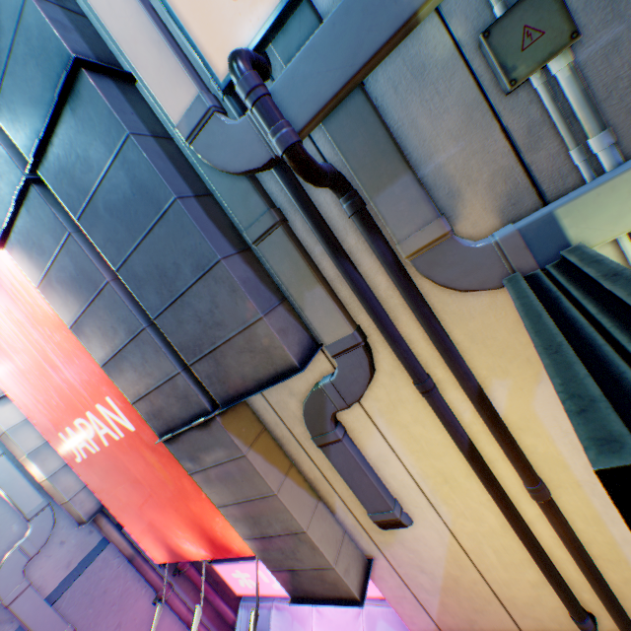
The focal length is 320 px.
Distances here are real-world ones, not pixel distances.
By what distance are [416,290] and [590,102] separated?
1.23 meters

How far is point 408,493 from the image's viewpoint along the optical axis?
307cm

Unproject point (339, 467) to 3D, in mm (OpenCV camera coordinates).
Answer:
(235, 1481, 3068)

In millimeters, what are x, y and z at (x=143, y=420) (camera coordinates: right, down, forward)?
(-2111, 1288, 3871)

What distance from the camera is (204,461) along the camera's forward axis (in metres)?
3.31

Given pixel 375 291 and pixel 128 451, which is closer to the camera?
pixel 375 291

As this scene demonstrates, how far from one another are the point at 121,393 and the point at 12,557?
11.6ft

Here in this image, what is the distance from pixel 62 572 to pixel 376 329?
21.8ft

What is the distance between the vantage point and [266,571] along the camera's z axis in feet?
18.2

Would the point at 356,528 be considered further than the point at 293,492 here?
Yes

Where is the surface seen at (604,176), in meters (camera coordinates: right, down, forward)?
(1.42, -0.68, 1.55)

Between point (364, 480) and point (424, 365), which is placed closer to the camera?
point (424, 365)

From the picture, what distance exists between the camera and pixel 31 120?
2.38m

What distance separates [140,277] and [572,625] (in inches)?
198

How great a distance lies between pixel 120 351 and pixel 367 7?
3240mm

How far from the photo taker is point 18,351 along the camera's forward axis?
4.37 meters

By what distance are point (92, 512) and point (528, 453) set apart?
21.6 ft

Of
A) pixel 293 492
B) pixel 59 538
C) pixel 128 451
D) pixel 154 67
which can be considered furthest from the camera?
pixel 59 538

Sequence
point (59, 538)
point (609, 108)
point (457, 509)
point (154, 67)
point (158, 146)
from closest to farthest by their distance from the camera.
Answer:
point (609, 108)
point (154, 67)
point (158, 146)
point (457, 509)
point (59, 538)

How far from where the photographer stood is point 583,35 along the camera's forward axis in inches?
59.8

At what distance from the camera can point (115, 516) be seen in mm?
5941

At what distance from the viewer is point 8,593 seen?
4.52 metres

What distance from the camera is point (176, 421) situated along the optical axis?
3.21 m
